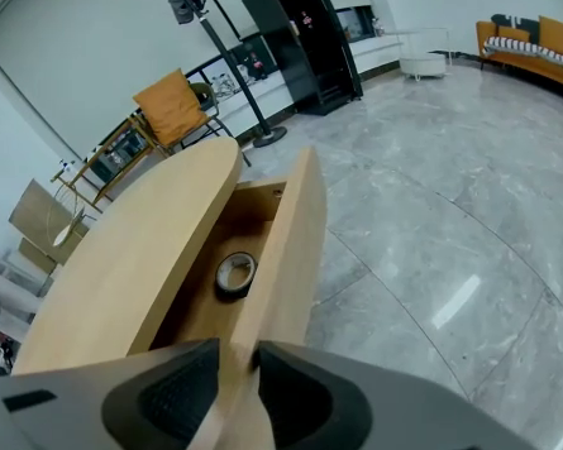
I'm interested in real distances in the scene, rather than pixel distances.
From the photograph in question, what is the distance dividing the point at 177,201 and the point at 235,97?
5.433 feet

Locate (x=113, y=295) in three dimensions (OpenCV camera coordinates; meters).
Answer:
(-0.155, 0.065, 0.128)

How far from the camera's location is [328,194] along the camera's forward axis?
82.0 centimetres

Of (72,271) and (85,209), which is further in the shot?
(85,209)

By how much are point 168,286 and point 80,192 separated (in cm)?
181.2

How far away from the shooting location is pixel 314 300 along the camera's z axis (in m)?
0.532

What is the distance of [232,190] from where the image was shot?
0.638 ft

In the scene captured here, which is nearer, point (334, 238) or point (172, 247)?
point (172, 247)

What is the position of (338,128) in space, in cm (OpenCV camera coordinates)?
(38.3, -62.4, 121.0)

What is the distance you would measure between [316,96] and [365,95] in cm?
50.4

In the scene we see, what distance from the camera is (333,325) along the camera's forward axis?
46.8 cm

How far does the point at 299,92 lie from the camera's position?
145.3 cm

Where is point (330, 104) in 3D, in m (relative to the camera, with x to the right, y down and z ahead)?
(0.412, -0.935, 1.410)

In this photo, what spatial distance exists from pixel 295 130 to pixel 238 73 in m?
0.578

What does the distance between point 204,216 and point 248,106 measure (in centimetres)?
165.4

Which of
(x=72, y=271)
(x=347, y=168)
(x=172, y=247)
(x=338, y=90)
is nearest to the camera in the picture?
(x=172, y=247)

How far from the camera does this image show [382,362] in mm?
374

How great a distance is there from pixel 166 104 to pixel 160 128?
7.14 inches

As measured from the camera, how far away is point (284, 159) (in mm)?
1169

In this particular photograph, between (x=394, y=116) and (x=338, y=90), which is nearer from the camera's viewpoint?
(x=394, y=116)

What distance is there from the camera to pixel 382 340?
0.407 metres

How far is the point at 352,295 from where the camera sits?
0.510 m

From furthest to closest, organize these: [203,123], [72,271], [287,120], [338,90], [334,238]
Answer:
[287,120] → [338,90] → [203,123] → [334,238] → [72,271]
